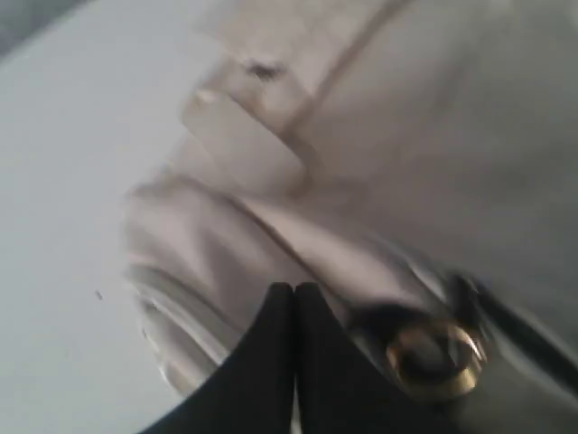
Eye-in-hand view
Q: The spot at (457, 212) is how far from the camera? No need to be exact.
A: approximately 9 in
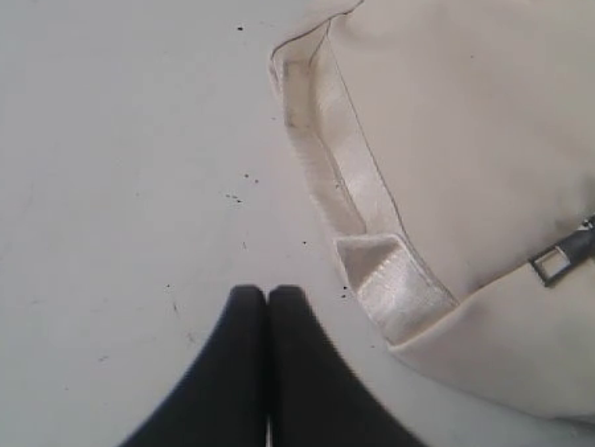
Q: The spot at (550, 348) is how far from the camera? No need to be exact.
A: approximately 9 in
